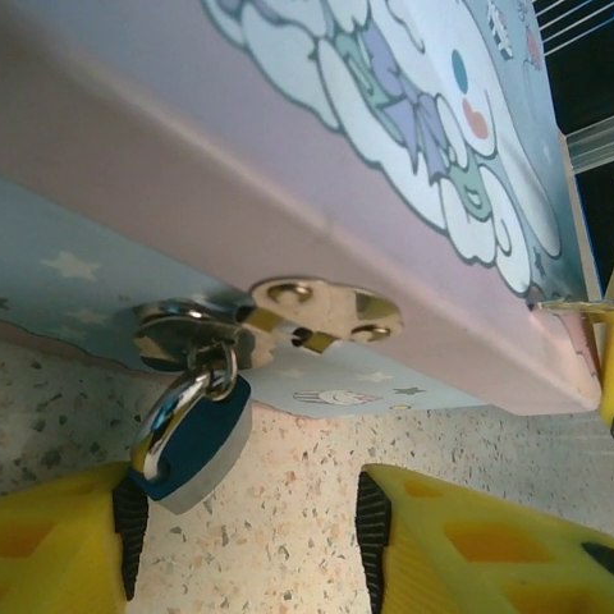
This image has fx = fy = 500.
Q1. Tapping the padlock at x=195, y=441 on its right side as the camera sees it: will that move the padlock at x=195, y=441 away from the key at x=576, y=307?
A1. yes

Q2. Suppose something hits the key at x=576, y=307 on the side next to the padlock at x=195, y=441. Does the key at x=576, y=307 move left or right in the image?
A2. right

